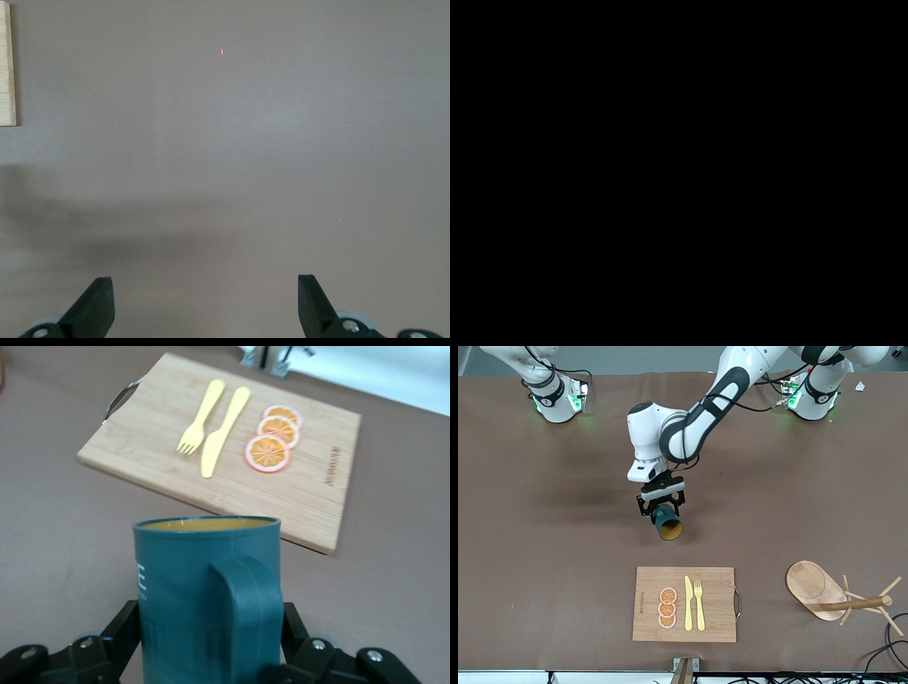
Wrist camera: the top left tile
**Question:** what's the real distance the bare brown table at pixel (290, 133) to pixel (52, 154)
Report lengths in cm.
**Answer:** approx 47.7 cm

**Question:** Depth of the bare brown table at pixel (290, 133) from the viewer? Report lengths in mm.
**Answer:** The camera is 627 mm from the bare brown table at pixel (290, 133).

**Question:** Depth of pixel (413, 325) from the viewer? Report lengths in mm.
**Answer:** Its depth is about 652 mm.

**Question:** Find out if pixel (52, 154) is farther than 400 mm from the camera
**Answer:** Yes

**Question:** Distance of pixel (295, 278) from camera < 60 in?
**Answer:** Yes

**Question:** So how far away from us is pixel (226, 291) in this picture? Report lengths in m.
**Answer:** I'd estimate 0.649 m.

